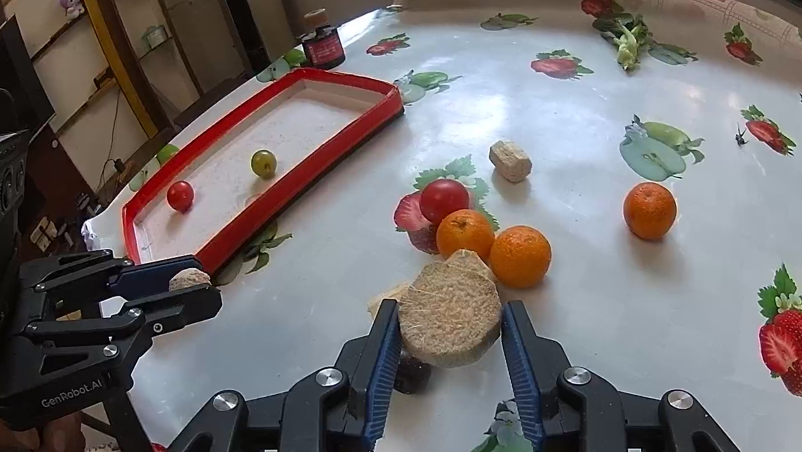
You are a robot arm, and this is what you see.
**Question:** Given the red label, is the orange fruit at (x=521, y=254) left or right of it in the image? Answer in JSON.
**Answer:** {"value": "right"}

**Question:** The tomato at (x=445, y=197) is the target. Does the red label need to go farther from the camera or closer to it to reach it? Answer with one word. Answer in JSON.
**Answer:** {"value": "closer"}

**Question:** Look at the orange fruit at (x=521, y=254). Is the red label farther from the camera than that, or closer? Answer in JSON.
**Answer:** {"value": "farther"}

**Question:** With an aperture of 50 millimetres, is the gripper too narrow for the orange fruit at (x=521, y=254)? Answer in JSON.
**Answer:** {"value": false}

